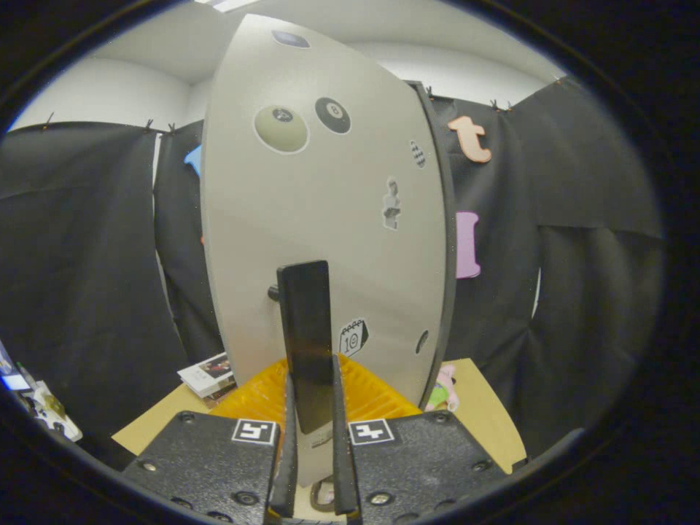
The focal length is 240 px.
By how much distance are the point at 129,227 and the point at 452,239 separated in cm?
122.4

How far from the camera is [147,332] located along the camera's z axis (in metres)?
0.777

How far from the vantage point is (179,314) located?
0.938 metres

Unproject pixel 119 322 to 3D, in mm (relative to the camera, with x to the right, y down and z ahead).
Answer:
(-1003, 301, 648)

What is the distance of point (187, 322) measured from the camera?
3.085ft

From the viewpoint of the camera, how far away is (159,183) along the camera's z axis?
86.5cm

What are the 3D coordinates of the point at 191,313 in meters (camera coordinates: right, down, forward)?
(-0.746, 0.280, 0.931)

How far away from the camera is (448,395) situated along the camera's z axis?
22.03 inches

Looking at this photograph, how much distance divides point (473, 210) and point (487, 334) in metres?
0.648

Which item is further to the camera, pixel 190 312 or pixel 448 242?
pixel 190 312

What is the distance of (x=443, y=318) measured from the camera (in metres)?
0.389

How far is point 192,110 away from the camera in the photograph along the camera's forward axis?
88.9 centimetres

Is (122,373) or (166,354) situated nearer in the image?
(122,373)

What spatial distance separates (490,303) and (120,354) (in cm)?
171.9

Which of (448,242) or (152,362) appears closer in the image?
(448,242)

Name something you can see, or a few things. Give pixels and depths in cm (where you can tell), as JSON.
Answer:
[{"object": "yellow tray", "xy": [375, 397]}, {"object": "pale cabinet door", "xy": [320, 204]}, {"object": "desk", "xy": [480, 409], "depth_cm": 53.3}]

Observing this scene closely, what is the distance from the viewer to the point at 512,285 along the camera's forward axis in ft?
3.030

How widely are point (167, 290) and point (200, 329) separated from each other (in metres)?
0.288
